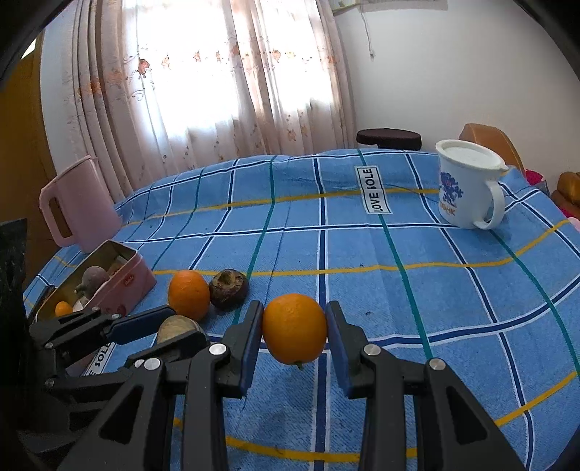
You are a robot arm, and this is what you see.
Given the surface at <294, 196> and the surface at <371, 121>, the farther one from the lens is the surface at <371, 121>.
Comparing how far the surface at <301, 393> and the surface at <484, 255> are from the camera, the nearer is the surface at <301, 393>.
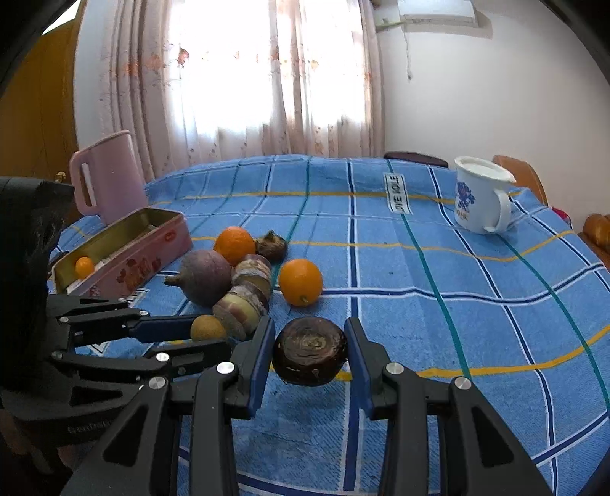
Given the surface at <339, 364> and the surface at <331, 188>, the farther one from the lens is the surface at <331, 188>.
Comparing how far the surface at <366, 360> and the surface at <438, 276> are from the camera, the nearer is the surface at <366, 360>.
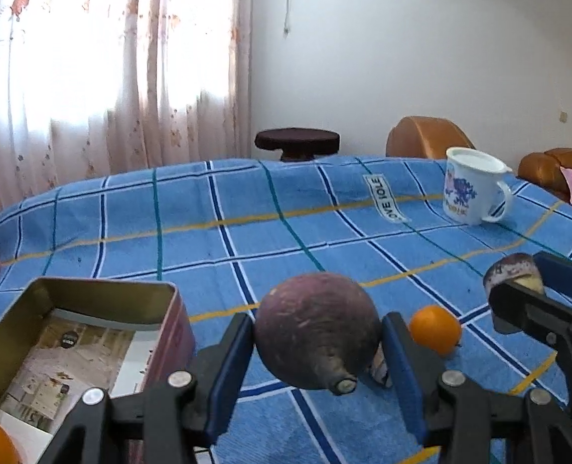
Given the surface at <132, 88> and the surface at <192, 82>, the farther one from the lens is the surface at <192, 82>.
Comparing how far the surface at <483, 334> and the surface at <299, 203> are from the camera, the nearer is the surface at <483, 334>.
